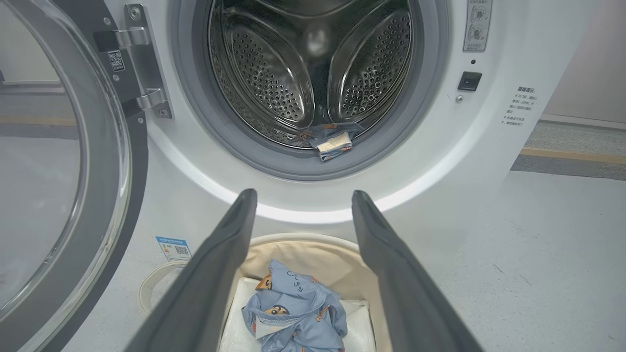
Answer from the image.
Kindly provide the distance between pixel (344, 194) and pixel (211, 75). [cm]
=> 27.9
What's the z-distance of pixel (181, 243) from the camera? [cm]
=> 51.3
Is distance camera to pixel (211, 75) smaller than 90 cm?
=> yes
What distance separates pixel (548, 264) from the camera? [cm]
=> 67.0
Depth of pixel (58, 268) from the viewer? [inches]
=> 8.2
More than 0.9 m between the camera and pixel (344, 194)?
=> no
